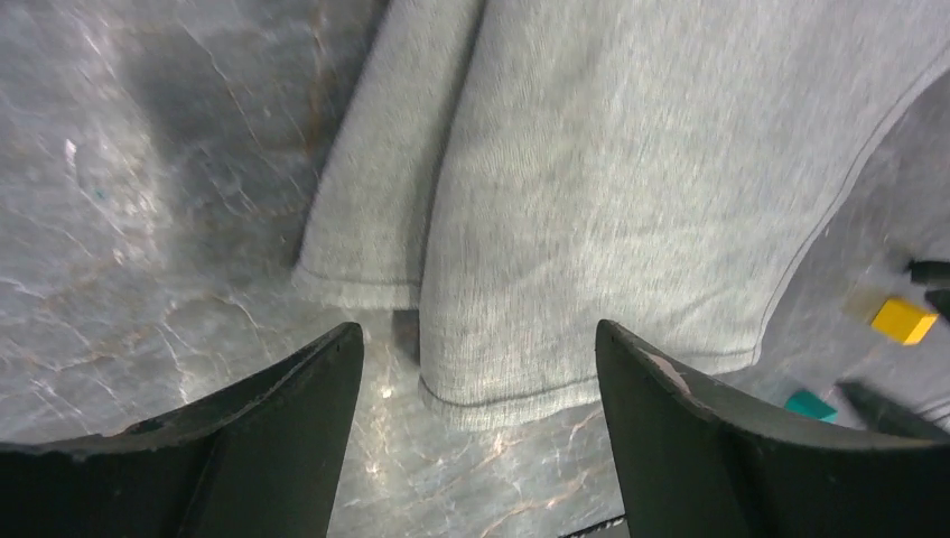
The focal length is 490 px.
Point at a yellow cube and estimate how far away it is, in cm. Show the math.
Location: (902, 319)
Endpoints: (895, 340), (912, 303)
Size in pixels = √((912 − 895)² + (340 − 303)²) = 41 px
True size ≈ 3.0 cm
Distance from the camera = focal length × true size / size in pixels = 490 × 3.0 / 41 = 35.9 cm
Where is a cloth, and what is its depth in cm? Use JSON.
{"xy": [668, 128], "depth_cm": 19.4}
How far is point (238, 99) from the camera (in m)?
0.128
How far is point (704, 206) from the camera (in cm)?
22.6
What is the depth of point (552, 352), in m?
0.208
